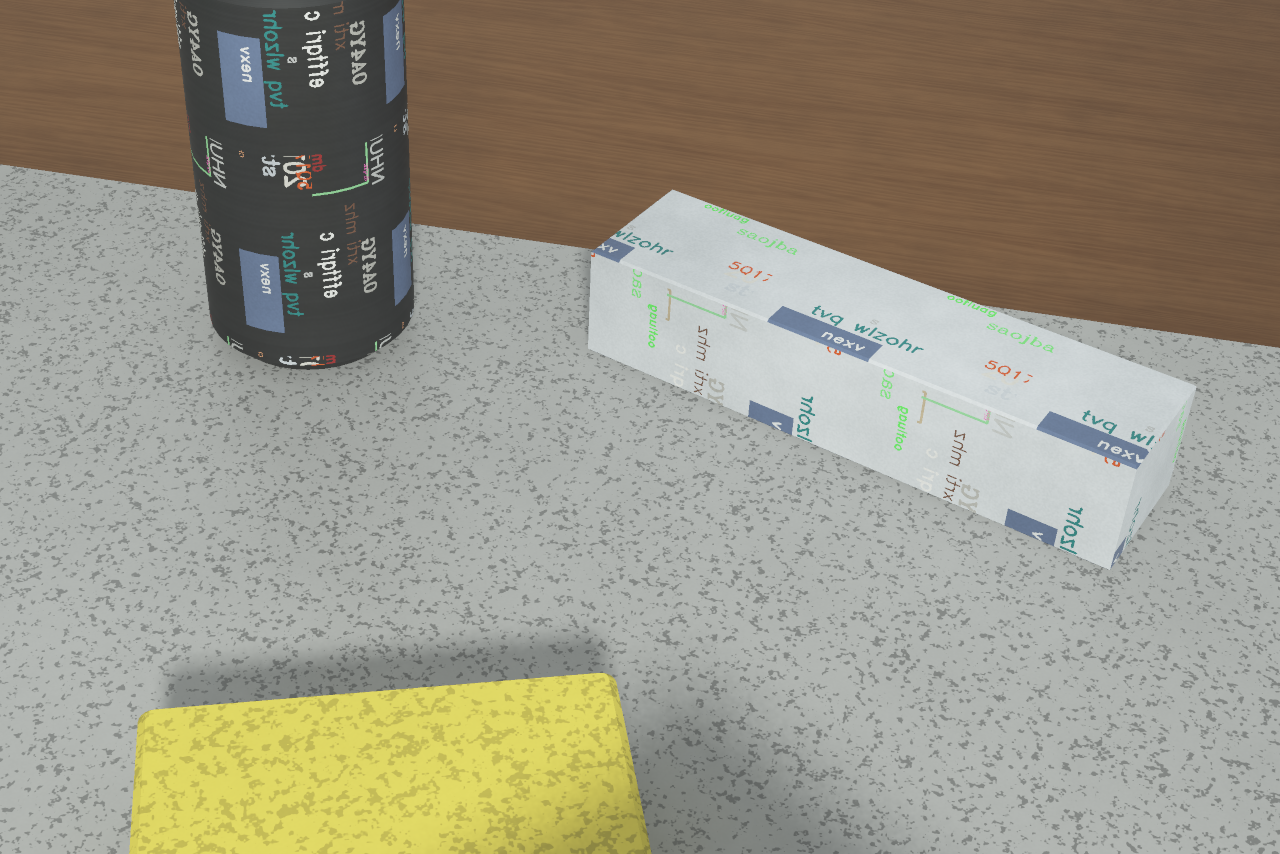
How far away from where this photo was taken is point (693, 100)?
2.276 metres

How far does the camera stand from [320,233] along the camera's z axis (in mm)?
567

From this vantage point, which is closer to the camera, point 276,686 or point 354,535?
point 276,686

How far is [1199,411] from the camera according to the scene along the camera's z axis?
608 mm

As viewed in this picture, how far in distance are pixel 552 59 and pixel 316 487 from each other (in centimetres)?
184.6

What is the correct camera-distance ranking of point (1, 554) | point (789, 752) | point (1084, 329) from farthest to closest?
1. point (1084, 329)
2. point (1, 554)
3. point (789, 752)

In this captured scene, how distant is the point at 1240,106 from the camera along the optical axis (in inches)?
91.62

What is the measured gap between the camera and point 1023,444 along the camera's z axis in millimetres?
539

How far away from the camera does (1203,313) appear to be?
6.444 feet

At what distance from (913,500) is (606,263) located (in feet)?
0.397

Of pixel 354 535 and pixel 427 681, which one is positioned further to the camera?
pixel 354 535

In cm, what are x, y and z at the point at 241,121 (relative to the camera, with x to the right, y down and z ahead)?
(-11.4, -8.8, 54.4)

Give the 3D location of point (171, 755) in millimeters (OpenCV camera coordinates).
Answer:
(-106, 74, 429)

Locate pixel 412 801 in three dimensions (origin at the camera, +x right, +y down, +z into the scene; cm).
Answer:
(-5.1, 8.3, 42.2)

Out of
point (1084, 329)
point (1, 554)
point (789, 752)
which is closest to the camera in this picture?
point (789, 752)

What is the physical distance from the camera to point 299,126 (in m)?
0.544

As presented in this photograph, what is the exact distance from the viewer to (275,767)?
428 mm

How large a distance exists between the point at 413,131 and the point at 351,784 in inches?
71.76

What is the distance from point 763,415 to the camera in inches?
23.22

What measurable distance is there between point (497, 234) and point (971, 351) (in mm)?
1494

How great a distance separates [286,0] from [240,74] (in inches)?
1.07

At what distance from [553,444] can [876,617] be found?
0.117 m
